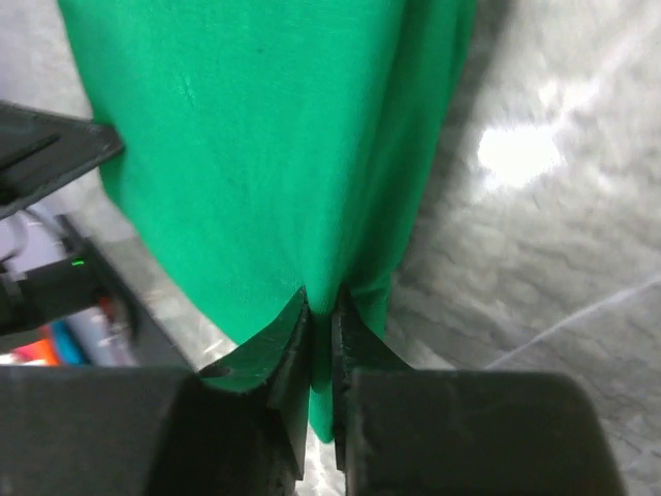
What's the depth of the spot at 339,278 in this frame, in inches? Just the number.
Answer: 5.1
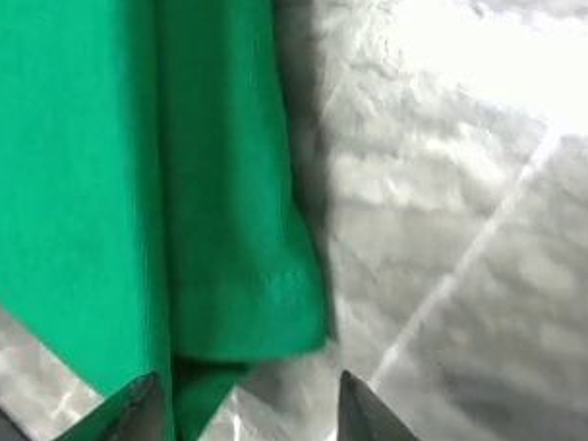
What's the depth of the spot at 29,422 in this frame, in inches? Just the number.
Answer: 13.8
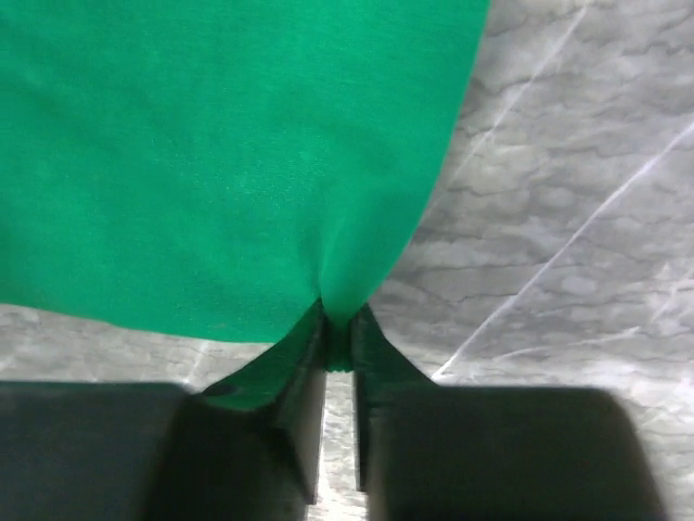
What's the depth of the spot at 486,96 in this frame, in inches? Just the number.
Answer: 4.3
